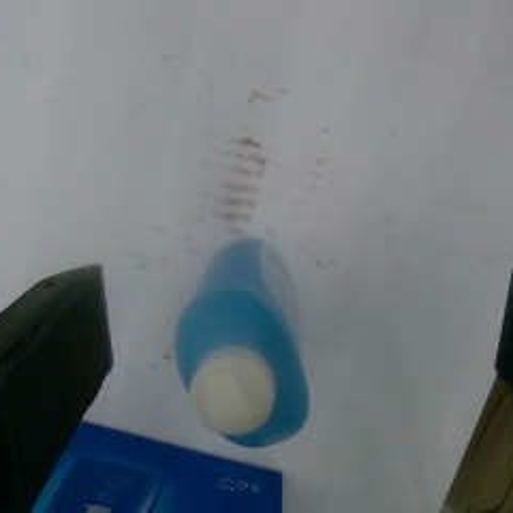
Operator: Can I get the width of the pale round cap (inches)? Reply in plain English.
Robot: Just about 1.2 inches.
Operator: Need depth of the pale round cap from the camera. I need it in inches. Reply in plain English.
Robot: I'd estimate 6.7 inches.
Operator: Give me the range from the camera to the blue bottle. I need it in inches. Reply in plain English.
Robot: About 7.2 inches.
